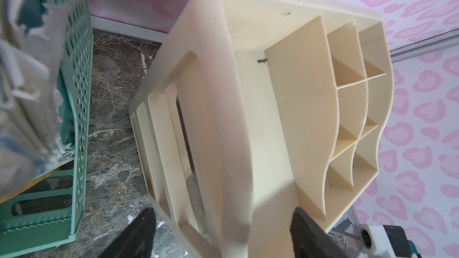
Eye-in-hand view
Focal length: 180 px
1. In the wrist view, how should the gripper be shifted to sit in line with the organizer at (260,105), in centimeters?
right 3.1 / up 2.6
2. How deep is the organizer at (260,105) relative to the fingertips, in the gripper's pointing direction, in centimeters?
7.6
